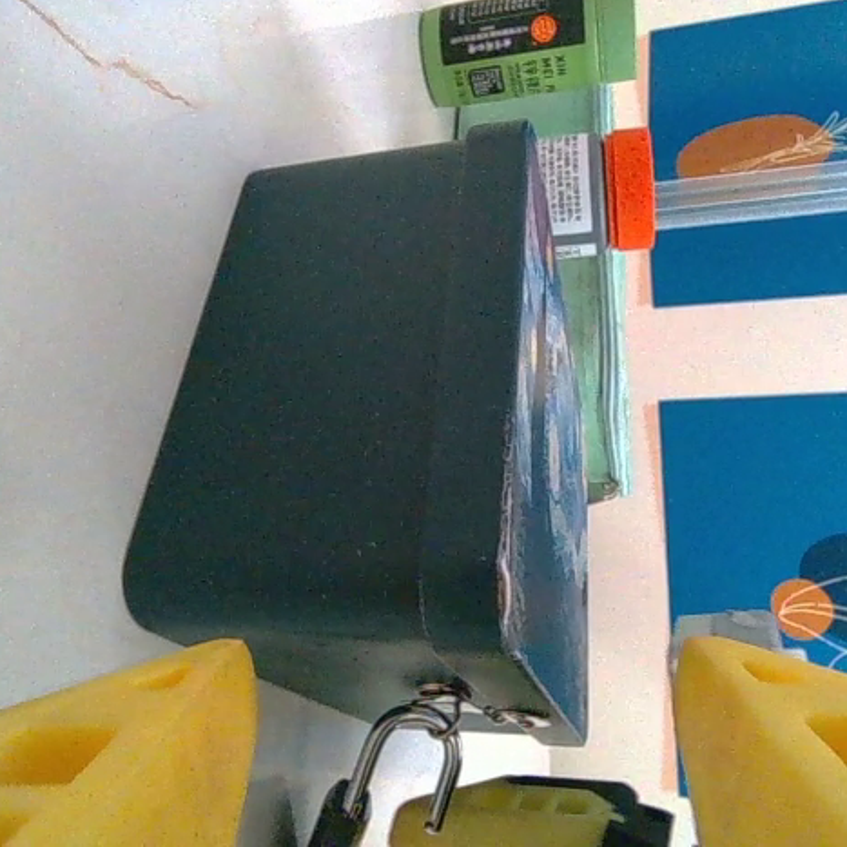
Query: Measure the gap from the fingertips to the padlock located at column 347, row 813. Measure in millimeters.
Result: approx. 113 millimetres
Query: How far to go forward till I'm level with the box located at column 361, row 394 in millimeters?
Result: approx. 59 millimetres
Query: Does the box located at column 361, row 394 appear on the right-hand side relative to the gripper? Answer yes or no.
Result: no
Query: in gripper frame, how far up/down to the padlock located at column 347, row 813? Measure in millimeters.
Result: down by 98 millimetres
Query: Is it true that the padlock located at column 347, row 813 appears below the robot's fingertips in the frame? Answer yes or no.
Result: yes
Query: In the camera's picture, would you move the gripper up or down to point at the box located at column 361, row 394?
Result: up
